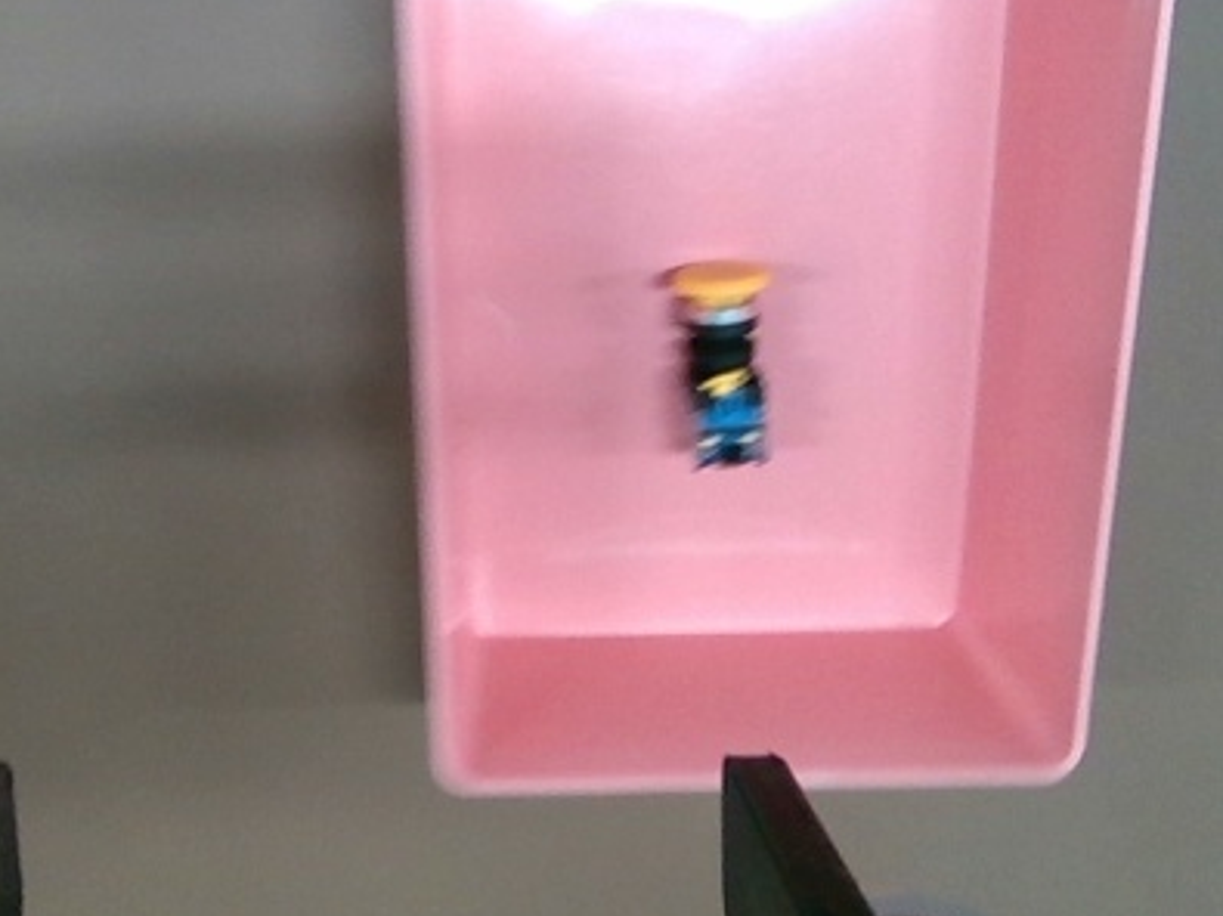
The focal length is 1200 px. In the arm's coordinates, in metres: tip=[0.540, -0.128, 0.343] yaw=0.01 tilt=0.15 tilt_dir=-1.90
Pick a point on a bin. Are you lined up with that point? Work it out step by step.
Bin: pixel (428, 366)
Where the gripper would land: (458, 270)
Gap right in the image ~ -0.007 m
Gap up in the image ~ -0.017 m
Image right, in the arm's axes = (cos(yaw), sin(yaw)) = (cos(0.01), sin(0.01)) = (1.000, 0.010)
Image up, in the arm's axes = (-sin(yaw), cos(yaw)) = (-0.010, 1.000)
Move = gap right * image right + gap up * image up = -0.007 * (1.000, 0.010) + (-0.017) * (-0.010, 1.000) = (-0.007, -0.017) m
New position = tip + move = (0.540, -0.128) + (-0.007, -0.017) = (0.533, -0.145) m
Distance to move = sqrt((-0.007)**2 + (-0.017)**2) = 0.018 m
Lined up (within 0.02 m)? 0.018 < 0.02, so yes
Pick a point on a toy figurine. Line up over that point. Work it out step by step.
Toy figurine: pixel (719, 360)
Where the gripper would land: (458, 270)
Gap right in the image ~ 0.105 m
Gap up in the image ~ -0.030 m
Image right, in the arm's axes = (cos(yaw), sin(yaw)) = (cos(0.01), sin(0.01)) = (1.000, 0.010)
Image up, in the arm's axes = (-sin(yaw), cos(yaw)) = (-0.010, 1.000)
Move = gap right * image right + gap up * image up = 0.105 * (1.000, 0.010) + (-0.030) * (-0.010, 1.000) = (0.105, -0.029) m
New position = tip + move = (0.540, -0.128) + (0.105, -0.029) = (0.645, -0.157) m
Distance to move = sqrt(0.105**2 + (-0.029)**2) = 0.109 m
Already lined up (within 0.02 m)? 0.109 >= 0.02, so no
